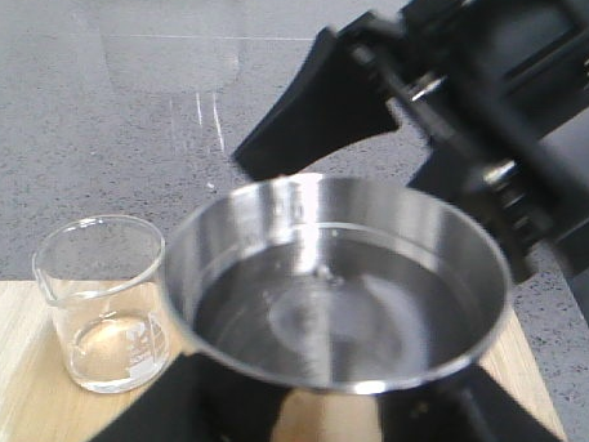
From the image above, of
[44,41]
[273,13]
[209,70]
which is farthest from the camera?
[273,13]

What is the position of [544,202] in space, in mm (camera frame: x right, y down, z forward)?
(73, -5, 183)

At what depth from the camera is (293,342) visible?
4.34 inches

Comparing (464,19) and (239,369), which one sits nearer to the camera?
(239,369)

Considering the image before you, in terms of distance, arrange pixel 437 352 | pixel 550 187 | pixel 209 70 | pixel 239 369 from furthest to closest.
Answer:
pixel 209 70 > pixel 550 187 > pixel 437 352 > pixel 239 369

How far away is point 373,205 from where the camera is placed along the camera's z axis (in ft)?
0.357

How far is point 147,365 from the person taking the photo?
0.283 m

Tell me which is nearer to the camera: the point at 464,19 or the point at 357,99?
the point at 464,19

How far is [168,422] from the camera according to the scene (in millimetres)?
80

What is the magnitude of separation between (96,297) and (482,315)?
19.4 cm

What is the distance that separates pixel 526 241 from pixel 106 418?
18.5 cm

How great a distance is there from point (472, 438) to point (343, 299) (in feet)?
0.122

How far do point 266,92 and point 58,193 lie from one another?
21.3 centimetres

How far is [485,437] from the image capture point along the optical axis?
0.256ft

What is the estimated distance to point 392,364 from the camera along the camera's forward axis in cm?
10.5

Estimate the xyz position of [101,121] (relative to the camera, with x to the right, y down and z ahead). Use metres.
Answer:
(-0.156, -0.080, 0.519)

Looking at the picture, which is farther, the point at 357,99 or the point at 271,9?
the point at 271,9

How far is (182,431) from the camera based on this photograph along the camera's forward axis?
79 mm

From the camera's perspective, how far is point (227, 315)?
0.107 metres

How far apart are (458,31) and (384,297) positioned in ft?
0.432

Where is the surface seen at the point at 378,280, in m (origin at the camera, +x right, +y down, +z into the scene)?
(0.015, 0.010, 0.111)

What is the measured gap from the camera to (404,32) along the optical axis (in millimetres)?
236

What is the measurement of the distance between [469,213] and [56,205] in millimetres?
315
